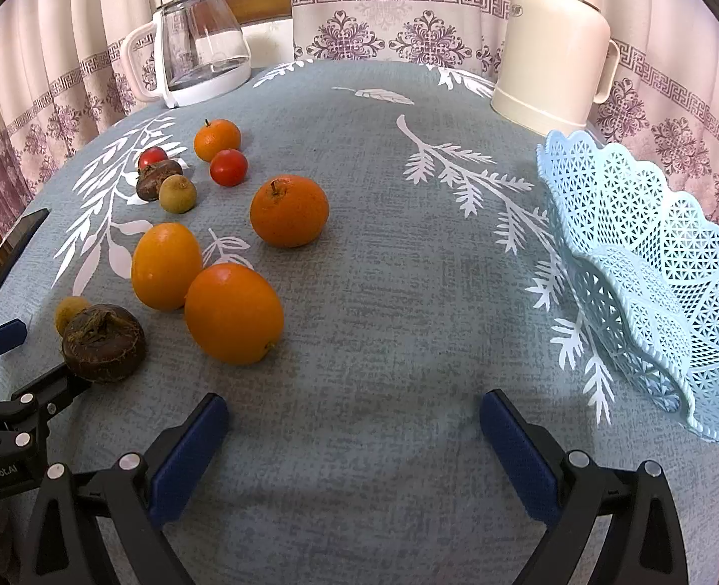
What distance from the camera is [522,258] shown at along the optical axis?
0.152 metres

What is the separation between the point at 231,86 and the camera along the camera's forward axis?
36.5 cm

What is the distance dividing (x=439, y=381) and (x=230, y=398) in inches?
3.21

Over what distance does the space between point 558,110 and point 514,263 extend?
0.252m

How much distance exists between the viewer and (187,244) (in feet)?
0.412

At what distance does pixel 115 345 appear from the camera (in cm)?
10.1

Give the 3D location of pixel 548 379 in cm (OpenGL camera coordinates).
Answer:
(8.1, -3.6, -11.1)

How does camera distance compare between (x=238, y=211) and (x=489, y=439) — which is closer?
(x=489, y=439)

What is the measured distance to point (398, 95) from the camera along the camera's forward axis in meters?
0.296

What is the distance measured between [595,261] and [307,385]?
11.1 centimetres

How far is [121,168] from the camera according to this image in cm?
23.6

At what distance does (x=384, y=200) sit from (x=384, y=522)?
16.2 cm

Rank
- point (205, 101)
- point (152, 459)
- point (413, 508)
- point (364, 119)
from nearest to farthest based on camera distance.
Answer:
1. point (152, 459)
2. point (413, 508)
3. point (364, 119)
4. point (205, 101)

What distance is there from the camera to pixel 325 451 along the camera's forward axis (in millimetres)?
97

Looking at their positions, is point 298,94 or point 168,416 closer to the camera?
point 168,416

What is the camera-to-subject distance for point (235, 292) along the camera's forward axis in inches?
4.02

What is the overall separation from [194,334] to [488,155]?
9.38 inches

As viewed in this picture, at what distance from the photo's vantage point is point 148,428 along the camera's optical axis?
0.096 m

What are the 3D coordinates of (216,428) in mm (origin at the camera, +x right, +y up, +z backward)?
(-49, -47, -91)

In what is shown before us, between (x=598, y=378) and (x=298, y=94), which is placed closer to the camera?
(x=598, y=378)

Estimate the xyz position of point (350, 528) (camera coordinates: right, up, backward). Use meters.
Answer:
(-0.003, -0.076, -0.079)

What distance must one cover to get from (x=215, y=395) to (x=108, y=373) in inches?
2.22

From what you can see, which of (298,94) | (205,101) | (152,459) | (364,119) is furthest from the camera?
(205,101)
